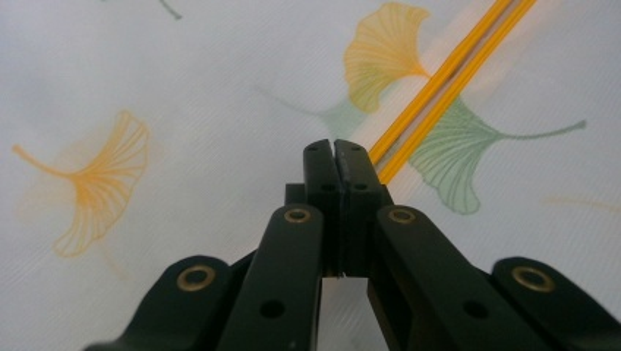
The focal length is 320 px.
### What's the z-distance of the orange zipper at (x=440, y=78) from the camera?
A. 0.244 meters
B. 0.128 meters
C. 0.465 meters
B.

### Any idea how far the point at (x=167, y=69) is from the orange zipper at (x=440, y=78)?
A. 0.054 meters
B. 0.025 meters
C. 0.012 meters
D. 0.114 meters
D.

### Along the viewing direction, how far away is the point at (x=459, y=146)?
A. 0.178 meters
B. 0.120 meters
B.

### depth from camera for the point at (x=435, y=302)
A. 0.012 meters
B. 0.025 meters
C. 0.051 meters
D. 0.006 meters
C.

